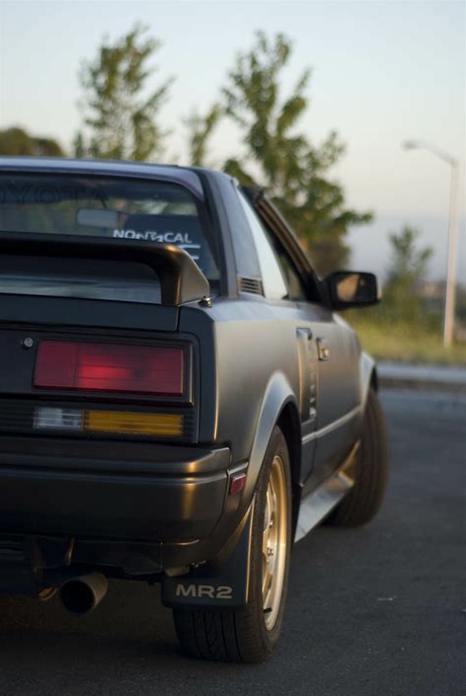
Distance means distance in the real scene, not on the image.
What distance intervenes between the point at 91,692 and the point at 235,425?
3.01 feet

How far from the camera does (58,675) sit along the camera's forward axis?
378 centimetres

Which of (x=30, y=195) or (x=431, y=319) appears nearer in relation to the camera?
(x=30, y=195)

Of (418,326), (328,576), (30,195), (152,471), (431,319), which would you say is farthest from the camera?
(431,319)

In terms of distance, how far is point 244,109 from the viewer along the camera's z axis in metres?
25.3

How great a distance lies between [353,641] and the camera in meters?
4.40

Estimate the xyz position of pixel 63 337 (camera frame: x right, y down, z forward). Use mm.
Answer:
(-462, -30, 3316)

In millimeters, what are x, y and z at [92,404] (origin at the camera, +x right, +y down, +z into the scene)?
(-381, 152, 3291)

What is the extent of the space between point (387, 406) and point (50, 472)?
1152 centimetres

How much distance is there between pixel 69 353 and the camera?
10.9 ft

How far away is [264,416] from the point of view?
12.7 ft

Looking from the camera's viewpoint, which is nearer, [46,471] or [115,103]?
[46,471]

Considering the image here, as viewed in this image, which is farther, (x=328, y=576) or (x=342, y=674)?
(x=328, y=576)

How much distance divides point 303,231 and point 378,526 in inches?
716

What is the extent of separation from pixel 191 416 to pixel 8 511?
56cm

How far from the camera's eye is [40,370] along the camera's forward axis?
130 inches

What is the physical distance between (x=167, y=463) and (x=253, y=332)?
0.76m

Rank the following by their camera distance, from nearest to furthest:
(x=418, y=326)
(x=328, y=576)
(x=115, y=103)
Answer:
(x=328, y=576) < (x=115, y=103) < (x=418, y=326)

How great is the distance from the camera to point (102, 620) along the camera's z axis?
454cm

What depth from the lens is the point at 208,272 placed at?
14.0ft

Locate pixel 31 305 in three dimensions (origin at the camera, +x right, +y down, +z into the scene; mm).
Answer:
(-554, -117, 3338)

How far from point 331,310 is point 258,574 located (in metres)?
2.45

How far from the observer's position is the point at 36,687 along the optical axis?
12.0ft
